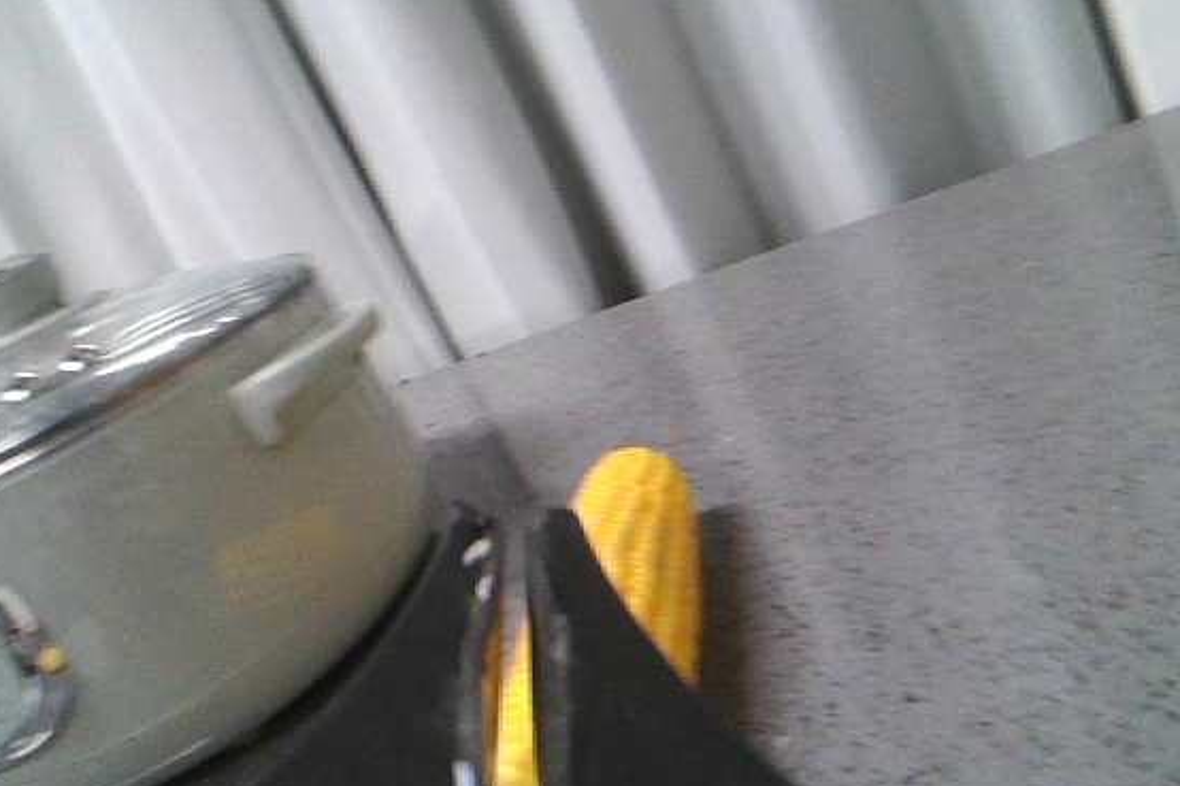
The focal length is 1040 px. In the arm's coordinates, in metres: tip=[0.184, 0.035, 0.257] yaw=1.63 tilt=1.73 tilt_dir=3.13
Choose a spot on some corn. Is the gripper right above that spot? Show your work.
Corn: at (648, 546)
Where the gripper would land: below the picture
Offset right in the picture ~ 0.009 m
Offset up in the picture ~ 0.186 m
Picture right, in the arm's axes = (cos(yaw), sin(yaw)) = (cos(1.63), sin(1.63)) = (-0.059, 0.998)
Picture up, in the arm's axes = (-sin(yaw), cos(yaw)) = (-0.998, -0.059)
Move = offset right * picture right + offset up * picture up = 0.009 * (-0.059, 0.998) + 0.186 * (-0.998, -0.059) = (-0.186, -0.002) m
New position = tip + move = (0.184, 0.035) + (-0.186, -0.002) = (-0.002, 0.033) m
Distance to move = sqrt((-0.186)**2 + (-0.002)**2) = 0.186 m
Lined up (within 0.02 m)? 0.186 >= 0.02, so no
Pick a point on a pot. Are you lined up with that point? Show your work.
Pot: at (182, 516)
Where the gripper would land: below the picture
Offset right in the picture ~ -0.133 m
Offset up in the picture ~ 0.226 m
Picture right, in the arm's axes = (cos(yaw), sin(yaw)) = (cos(1.63), sin(1.63)) = (-0.059, 0.998)
Picture up, in the arm's axes = (-sin(yaw), cos(yaw)) = (-0.998, -0.059)
Move = offset right * picture right + offset up * picture up = -0.133 * (-0.059, 0.998) + 0.226 * (-0.998, -0.059) = (-0.218, -0.146) m
New position = tip + move = (0.184, 0.035) + (-0.218, -0.146) = (-0.034, -0.111) m
Distance to move = sqrt((-0.218)**2 + (-0.146)**2) = 0.262 m
Lined up (within 0.02 m)? 0.262 >= 0.02, so no
